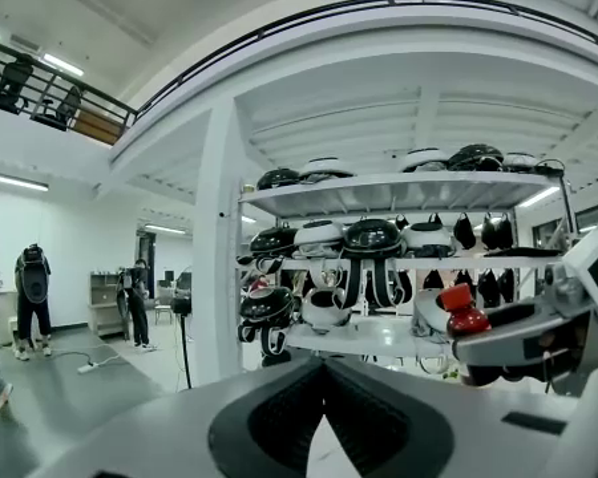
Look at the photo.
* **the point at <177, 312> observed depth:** 1.7 meters
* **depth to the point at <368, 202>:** 1.3 meters
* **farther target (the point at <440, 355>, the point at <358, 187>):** the point at <358, 187>
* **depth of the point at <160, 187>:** 3.2 meters
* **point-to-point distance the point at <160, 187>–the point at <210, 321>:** 3.2 meters
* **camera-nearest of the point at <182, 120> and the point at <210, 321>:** the point at <210, 321>
